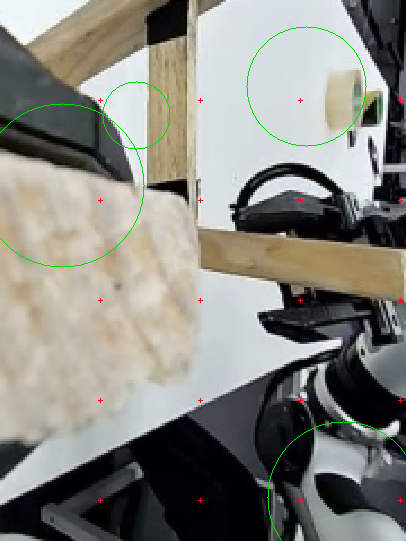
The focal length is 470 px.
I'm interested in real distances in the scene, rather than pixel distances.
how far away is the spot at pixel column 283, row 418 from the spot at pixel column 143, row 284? 0.381 m
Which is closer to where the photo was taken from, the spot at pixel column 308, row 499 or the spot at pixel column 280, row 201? the spot at pixel column 280, row 201
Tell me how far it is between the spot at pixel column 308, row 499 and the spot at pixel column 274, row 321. 0.213 m
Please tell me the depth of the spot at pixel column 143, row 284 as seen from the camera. 0.071 m
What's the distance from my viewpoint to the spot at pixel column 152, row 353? 0.072 m
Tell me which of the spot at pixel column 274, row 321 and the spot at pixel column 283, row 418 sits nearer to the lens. the spot at pixel column 274, row 321
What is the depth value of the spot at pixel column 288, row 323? 0.250 m
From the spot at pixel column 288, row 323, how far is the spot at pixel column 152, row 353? 0.186 m
